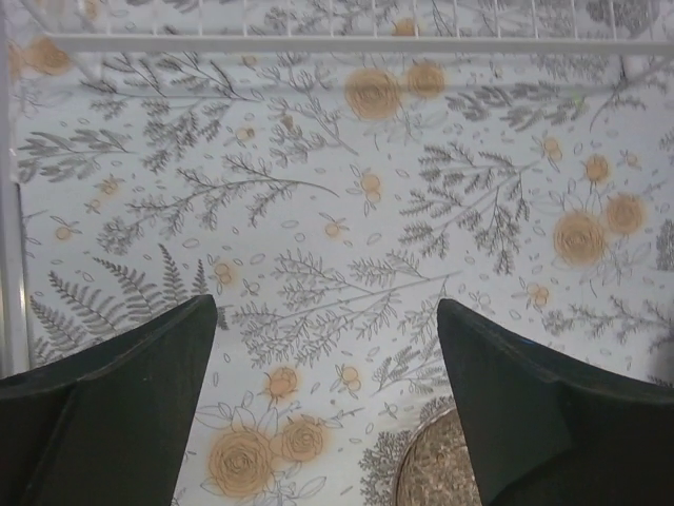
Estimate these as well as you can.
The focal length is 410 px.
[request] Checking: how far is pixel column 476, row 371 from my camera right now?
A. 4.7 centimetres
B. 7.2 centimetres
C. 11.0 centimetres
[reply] C
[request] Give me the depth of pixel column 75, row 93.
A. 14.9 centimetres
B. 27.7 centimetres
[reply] B
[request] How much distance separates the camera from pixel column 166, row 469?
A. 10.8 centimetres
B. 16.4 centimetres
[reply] A
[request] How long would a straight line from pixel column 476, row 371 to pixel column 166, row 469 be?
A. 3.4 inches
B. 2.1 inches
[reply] A
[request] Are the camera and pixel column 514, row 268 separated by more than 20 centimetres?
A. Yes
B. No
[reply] A
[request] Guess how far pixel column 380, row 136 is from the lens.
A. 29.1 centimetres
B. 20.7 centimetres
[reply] A
